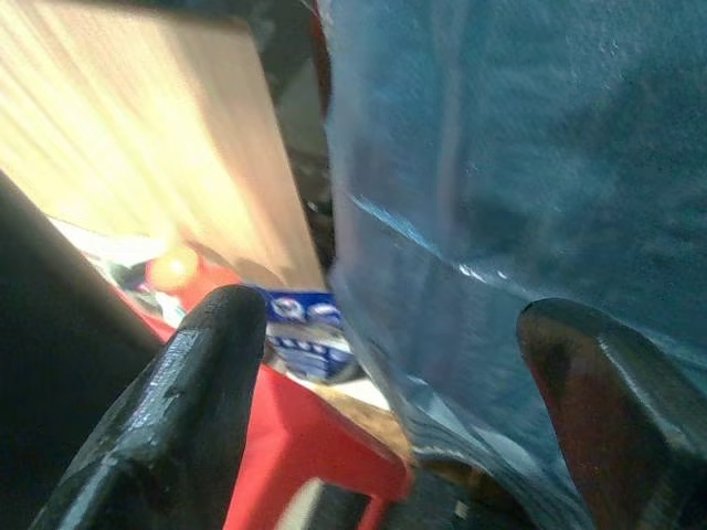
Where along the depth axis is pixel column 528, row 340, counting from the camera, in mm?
99 mm

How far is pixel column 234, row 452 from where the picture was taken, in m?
0.079 m

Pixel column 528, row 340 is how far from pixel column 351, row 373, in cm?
79.5 cm

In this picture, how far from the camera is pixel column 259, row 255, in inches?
31.4 in

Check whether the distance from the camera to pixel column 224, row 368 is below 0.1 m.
yep

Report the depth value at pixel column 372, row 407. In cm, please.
84.1 cm

